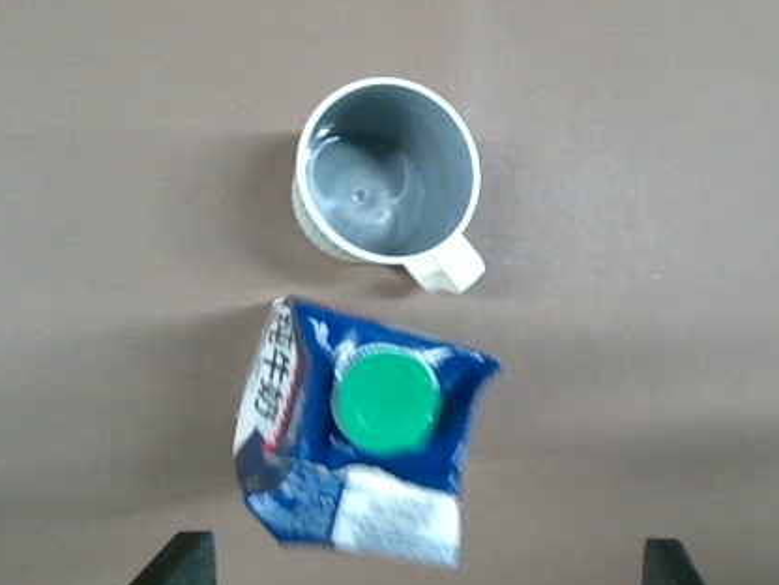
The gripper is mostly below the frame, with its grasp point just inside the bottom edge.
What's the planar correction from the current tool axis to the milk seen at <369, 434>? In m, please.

0.020 m left and 0.021 m up.

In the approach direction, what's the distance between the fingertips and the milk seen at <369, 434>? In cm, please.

4.3 cm.

